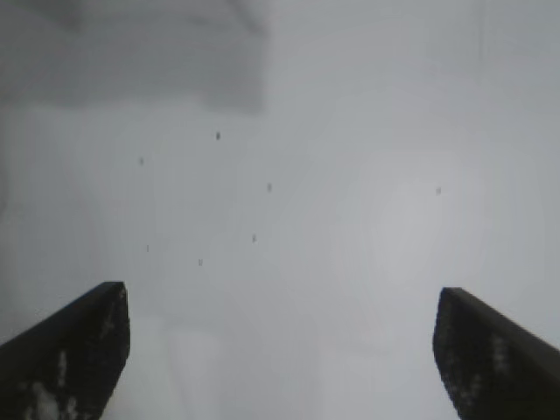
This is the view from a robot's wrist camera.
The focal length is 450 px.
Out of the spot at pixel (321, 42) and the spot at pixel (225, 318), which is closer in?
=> The spot at pixel (321, 42).
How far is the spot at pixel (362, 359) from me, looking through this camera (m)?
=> 0.287 m.
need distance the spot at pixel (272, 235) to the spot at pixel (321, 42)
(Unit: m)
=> 0.112 m.
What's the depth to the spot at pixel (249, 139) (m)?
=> 0.250 m.
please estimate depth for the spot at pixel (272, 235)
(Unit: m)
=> 0.265 m.
